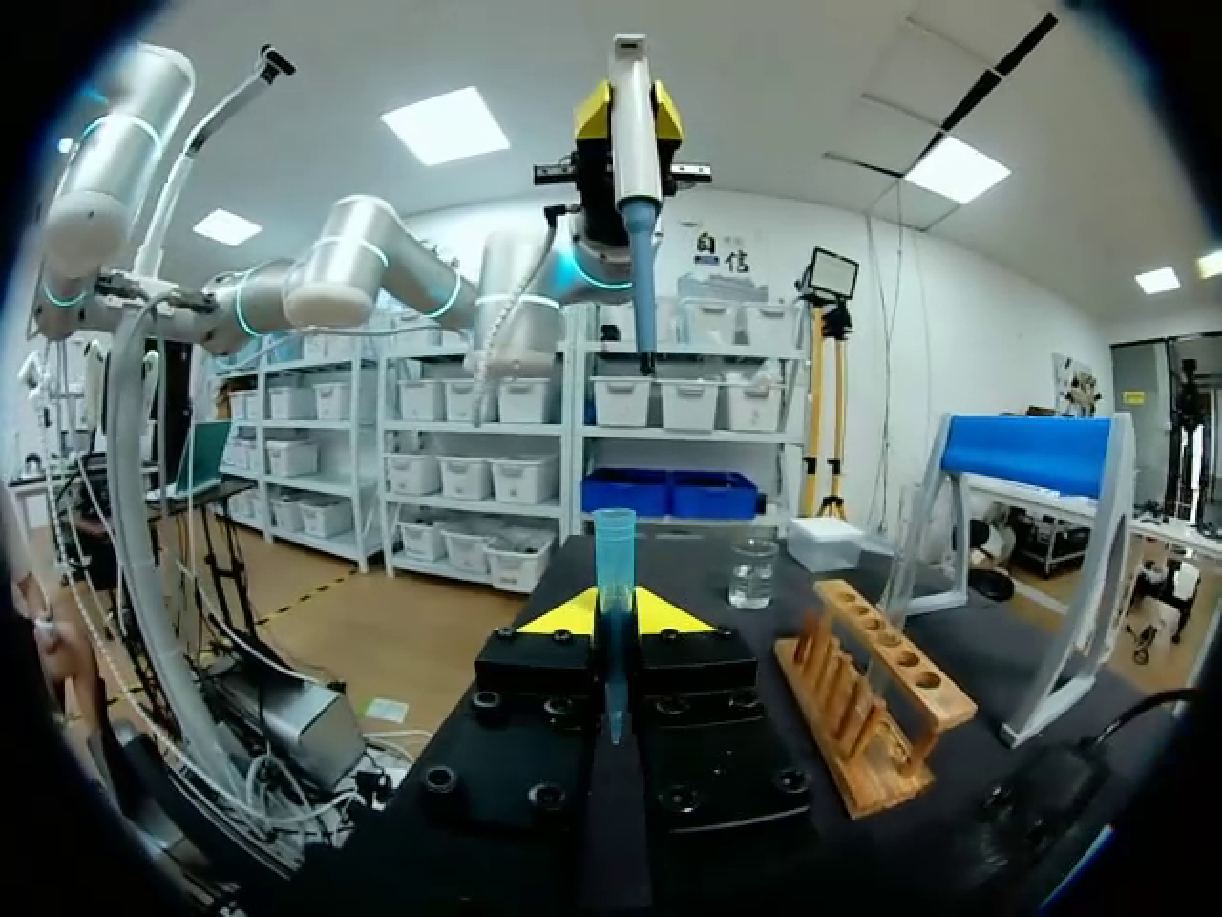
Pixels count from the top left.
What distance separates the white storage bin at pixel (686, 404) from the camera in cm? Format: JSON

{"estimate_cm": 184.5}

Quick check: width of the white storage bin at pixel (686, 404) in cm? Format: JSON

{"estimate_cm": 24.1}

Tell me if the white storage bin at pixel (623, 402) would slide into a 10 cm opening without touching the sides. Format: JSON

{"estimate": false}

